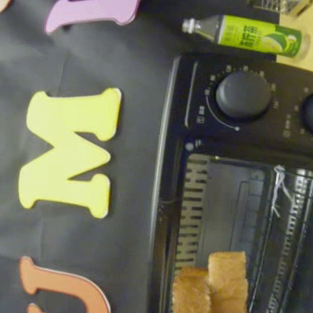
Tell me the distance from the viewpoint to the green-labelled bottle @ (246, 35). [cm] 39.5 centimeters
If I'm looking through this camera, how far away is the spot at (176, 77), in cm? 19.0 centimeters
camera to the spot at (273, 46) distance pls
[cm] 39.8 centimeters
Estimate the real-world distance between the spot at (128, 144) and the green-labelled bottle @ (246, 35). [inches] 15.9 inches
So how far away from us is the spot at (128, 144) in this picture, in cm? 69.8 centimeters
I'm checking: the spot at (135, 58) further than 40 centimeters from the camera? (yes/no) yes
